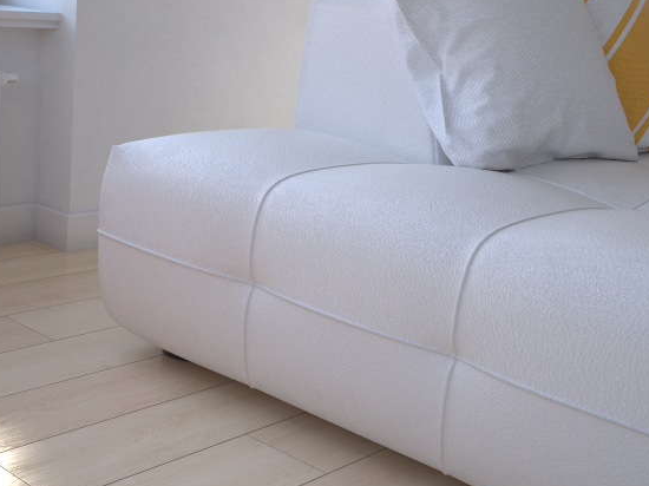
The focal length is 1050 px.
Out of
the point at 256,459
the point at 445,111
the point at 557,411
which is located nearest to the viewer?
the point at 557,411

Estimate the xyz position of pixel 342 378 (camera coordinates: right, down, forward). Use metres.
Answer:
(0.03, 0.21, 1.65)

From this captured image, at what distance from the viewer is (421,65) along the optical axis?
6.80 feet

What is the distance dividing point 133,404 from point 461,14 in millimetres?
950

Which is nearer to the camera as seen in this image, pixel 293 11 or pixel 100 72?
pixel 100 72

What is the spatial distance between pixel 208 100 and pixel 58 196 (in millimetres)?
526

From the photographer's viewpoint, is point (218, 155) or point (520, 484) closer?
point (520, 484)

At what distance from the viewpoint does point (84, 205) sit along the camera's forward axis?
2.73 m

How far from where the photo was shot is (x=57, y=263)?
102 inches

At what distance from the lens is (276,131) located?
208 cm

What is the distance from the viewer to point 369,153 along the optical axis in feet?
6.61

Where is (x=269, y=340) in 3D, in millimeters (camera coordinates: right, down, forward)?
(-92, 163, 1743)

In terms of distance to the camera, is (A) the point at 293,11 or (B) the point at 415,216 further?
(A) the point at 293,11

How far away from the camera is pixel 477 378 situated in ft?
4.85

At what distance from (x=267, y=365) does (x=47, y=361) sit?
47 cm

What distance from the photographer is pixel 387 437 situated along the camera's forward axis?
162 cm

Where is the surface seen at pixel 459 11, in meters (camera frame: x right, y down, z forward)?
(0.26, -0.44, 2.01)

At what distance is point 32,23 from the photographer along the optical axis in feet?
8.43

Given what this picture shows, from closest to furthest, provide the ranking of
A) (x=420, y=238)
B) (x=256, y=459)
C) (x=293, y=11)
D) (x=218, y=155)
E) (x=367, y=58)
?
1. (x=420, y=238)
2. (x=256, y=459)
3. (x=218, y=155)
4. (x=367, y=58)
5. (x=293, y=11)

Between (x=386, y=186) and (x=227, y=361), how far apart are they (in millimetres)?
431

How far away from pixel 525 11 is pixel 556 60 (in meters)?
0.11

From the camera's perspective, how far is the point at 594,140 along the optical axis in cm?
211

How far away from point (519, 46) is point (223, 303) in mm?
748
